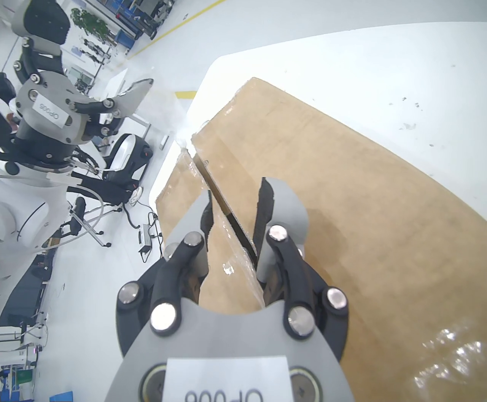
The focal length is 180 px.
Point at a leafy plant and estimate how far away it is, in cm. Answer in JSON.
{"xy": [85, 20], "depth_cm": 447.3}
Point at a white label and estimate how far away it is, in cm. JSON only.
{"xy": [43, 105], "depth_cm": 17.3}
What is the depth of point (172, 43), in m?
2.942
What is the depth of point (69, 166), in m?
0.225
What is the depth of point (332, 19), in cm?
112.0
